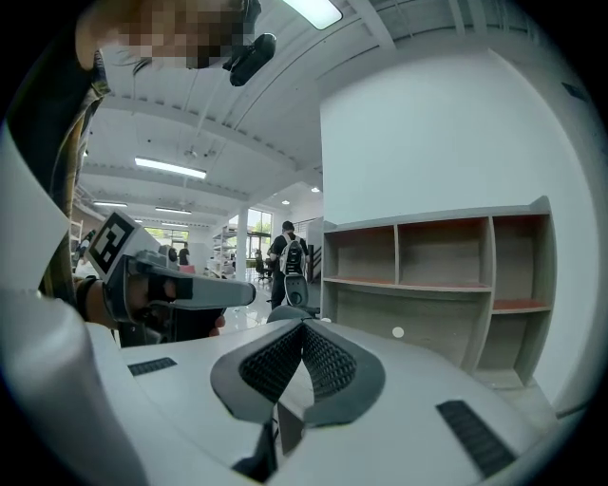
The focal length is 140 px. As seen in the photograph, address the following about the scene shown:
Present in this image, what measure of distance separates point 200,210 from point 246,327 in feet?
13.60

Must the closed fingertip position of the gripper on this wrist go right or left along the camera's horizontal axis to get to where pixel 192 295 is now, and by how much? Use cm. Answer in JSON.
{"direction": "left", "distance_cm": 9.3}

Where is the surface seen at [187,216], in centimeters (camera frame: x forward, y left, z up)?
(416.6, 404.8, 106.0)

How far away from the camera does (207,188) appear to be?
3.08 metres

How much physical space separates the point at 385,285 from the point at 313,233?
4712mm

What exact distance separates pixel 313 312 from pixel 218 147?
2.83 metres

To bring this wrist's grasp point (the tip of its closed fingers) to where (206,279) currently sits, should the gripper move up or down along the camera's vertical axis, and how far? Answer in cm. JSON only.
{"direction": "up", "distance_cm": 2.4}

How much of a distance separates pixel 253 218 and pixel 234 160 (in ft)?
7.44

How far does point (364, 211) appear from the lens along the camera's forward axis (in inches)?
25.77

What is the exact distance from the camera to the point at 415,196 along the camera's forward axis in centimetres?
49.2

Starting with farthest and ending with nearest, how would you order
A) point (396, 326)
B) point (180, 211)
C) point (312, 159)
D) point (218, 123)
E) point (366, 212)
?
point (180, 211), point (312, 159), point (218, 123), point (366, 212), point (396, 326)

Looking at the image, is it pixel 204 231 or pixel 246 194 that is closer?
pixel 246 194

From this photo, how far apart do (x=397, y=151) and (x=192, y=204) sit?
5.42m

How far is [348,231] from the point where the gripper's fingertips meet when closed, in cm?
54.3

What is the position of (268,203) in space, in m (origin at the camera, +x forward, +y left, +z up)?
(4.298, 1.095, 1.358)

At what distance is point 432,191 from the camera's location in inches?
17.42

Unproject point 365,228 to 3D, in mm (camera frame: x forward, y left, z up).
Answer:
(524, -238, 73)

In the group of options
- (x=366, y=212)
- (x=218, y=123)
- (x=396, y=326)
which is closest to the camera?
(x=396, y=326)

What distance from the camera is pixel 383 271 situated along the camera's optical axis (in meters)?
0.57

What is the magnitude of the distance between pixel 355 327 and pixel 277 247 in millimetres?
1511

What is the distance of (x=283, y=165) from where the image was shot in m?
2.35

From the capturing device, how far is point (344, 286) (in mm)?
686

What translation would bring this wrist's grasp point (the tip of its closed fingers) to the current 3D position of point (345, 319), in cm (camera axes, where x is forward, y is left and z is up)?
(56.9, -22.1, -31.8)

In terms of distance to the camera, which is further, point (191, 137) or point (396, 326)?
point (191, 137)

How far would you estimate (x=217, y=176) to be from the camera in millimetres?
2793

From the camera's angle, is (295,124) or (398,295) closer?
(398,295)

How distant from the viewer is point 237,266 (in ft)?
12.91
